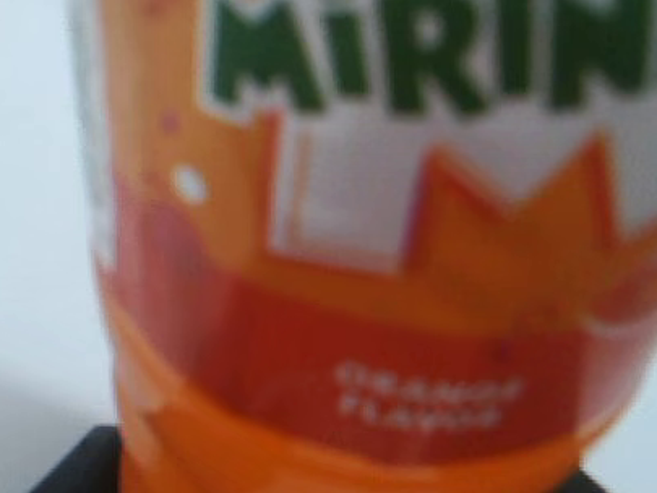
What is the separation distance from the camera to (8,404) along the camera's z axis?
0.578 ft

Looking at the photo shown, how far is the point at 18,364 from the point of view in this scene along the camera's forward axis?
183 mm

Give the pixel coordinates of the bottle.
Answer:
[425,211]

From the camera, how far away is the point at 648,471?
0.612 feet

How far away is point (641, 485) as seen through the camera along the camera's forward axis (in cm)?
18.4

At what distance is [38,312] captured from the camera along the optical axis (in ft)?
0.634
